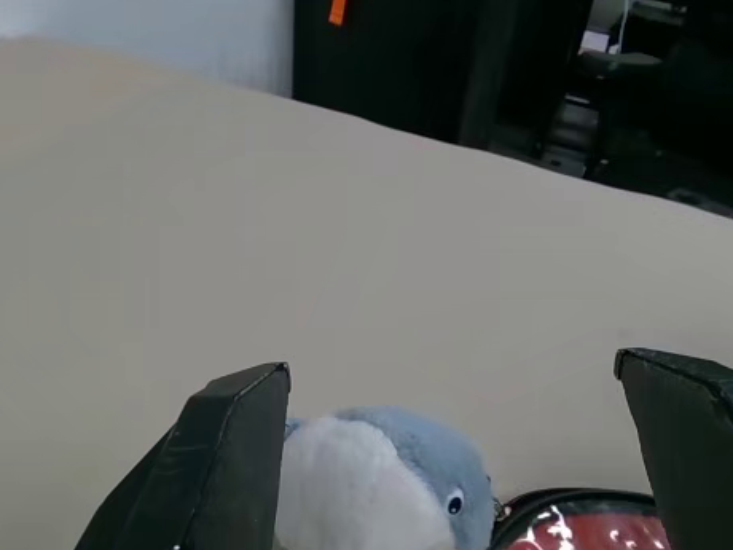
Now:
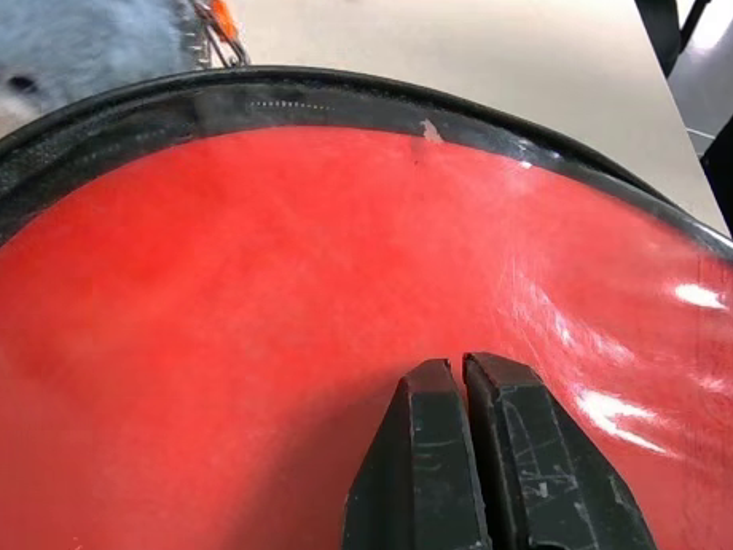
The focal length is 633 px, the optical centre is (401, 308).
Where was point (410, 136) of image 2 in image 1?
hidden
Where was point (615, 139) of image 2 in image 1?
out of view
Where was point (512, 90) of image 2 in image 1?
hidden
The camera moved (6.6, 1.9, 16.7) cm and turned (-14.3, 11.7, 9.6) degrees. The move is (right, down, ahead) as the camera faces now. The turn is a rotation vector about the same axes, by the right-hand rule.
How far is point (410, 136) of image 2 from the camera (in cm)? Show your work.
In image 1: hidden, so can't triangulate
Depth by eye ≈ 14.7 cm
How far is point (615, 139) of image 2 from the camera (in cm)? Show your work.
In image 1: out of view, so can't triangulate
Depth by eye ≈ 21.0 cm
